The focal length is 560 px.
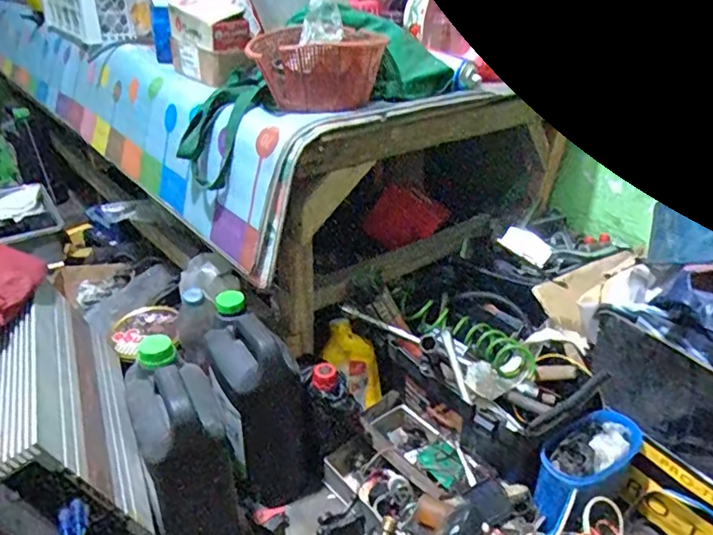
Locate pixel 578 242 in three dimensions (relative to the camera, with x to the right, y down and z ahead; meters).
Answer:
(0.461, -0.051, 1.163)

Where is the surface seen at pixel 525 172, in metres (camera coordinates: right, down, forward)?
(0.362, -0.204, 1.197)

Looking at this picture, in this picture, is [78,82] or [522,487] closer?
[522,487]

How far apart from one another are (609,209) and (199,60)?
0.87 meters

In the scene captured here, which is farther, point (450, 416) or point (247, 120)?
point (450, 416)

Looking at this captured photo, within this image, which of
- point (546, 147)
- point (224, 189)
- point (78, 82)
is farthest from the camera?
point (78, 82)

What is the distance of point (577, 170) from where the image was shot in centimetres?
120.1

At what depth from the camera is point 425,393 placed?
3.284ft

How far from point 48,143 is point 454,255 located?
1.80 m

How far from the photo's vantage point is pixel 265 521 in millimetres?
881

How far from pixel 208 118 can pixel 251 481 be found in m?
0.59

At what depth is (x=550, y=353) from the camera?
97.5cm

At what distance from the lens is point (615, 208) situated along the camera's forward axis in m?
1.17

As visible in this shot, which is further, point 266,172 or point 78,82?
point 78,82

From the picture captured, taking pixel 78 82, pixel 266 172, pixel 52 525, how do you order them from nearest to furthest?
pixel 52 525 < pixel 266 172 < pixel 78 82

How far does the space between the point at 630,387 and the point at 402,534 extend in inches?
16.48

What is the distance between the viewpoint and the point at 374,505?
87.4cm

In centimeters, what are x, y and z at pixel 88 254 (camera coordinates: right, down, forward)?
(-75.1, -3.7, 157.1)

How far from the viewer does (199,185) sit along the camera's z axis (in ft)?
3.00

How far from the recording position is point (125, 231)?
4.876ft

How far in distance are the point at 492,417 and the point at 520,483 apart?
0.384 feet

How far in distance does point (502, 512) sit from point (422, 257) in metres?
0.50

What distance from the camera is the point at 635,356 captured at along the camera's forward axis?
0.84 m
